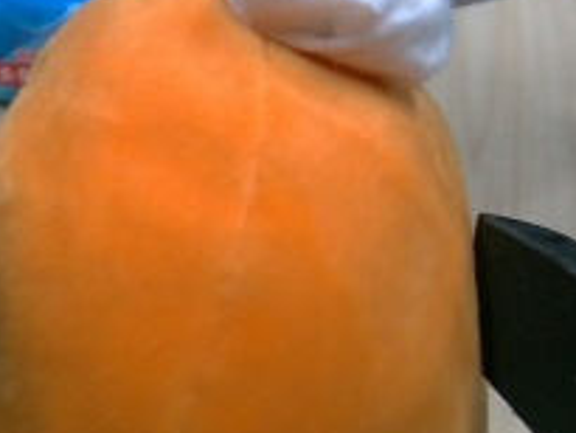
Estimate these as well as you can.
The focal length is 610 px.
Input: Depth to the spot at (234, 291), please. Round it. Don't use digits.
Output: seven centimetres
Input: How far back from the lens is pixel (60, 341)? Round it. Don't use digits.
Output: seven centimetres
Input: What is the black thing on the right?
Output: It appears to be a finger of the gripper.
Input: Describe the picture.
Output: A close-up of a large, fuzzy orange object with a visible seam, with something white and crumpled at the top, something blue in the top left corner, a black gripper finger on the right and a pale wood-like surface behind.
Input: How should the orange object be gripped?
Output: It looks soft and plush, so close the gripper gently around it and lift slowly.
